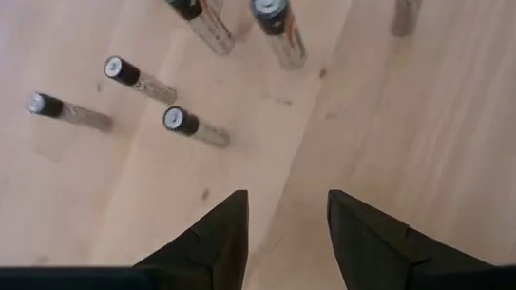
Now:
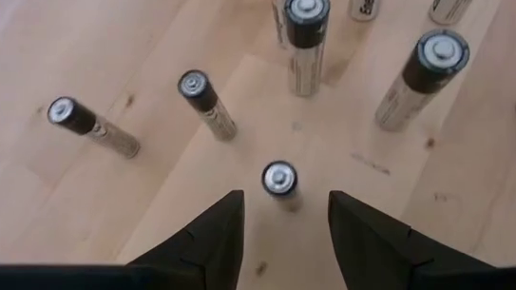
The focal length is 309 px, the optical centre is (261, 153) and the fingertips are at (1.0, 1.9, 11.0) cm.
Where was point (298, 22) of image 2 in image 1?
[172, 1]
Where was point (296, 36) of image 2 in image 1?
[183, 12]
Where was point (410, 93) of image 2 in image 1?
[269, 37]
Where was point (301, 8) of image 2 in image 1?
out of view
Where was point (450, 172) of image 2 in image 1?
[339, 94]
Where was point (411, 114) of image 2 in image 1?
[290, 52]
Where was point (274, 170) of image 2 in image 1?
[170, 112]
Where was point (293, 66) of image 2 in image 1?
[198, 34]
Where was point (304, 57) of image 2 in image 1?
[197, 25]
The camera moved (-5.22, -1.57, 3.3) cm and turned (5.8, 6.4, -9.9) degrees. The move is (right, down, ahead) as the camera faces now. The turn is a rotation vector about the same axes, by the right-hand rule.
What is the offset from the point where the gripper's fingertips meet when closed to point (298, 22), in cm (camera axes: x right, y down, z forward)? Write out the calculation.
Same point in image 1: (172, 1)
Lens distortion: small
With the camera's turn undone = (172, 1) rotated by (-5.8, -6.4, 9.9) degrees = (163, 18)
Parallax in x = 163 - 298 = -135 px
Pixels from centre = 163 - 261 = -98 px
Depth = (focal length * move right - pixels from centre * move ahead) / parallax = (309 * (-5.22) - (-98) * 3.3) / (-135) = (-1612.98 - (-323.4)) / (-135) = -1289.58 / (-135) = 9.6 cm
Right of the camera = (x - centre x) * depth / focal length = (298 - 261) * 9.6 / 309 = 1.1 cm
Down from the camera = (y - centre y) * depth / focal length = (22 - 153) * 9.6 / 309 = -4.1 cm
From the fingertips = (right, down, depth) - fingertips = (1.1, -4.1, 9.6) - (1.0, 1.9, 11.0) = (0.1, -6.0, -1.4) cm
Between the fingers? no
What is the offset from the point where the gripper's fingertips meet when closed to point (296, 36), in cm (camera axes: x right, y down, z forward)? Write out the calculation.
Same point in image 1: (183, 12)
Lens distortion: small
With the camera's turn undone = (183, 12) rotated by (-5.8, -6.4, 9.9) degrees = (172, 31)
Parallax in x = 172 - 296 = -124 px
Pixels from centre = 172 - 261 = -89 px
Depth = (focal length * move right - pixels from centre * move ahead) / parallax = (309 * (-5.22) - (-89) * 3.3) / (-124) = (-1612.98 - (-293.7)) / (-124) = -1319.28 / (-124) = 10.6 cm
Right of the camera = (x - centre x) * depth / focal length = (296 - 261) * 10.6 / 309 = 1.2 cm
Down from the camera = (y - centre y) * depth / focal length = (36 - 153) * 10.6 / 309 = -4.0 cm
From the fingertips = (right, down, depth) - fingertips = (1.2, -4.0, 10.6) - (1.0, 1.9, 11.0) = (0.2, -5.9, -0.4) cm
Between the fingers? no
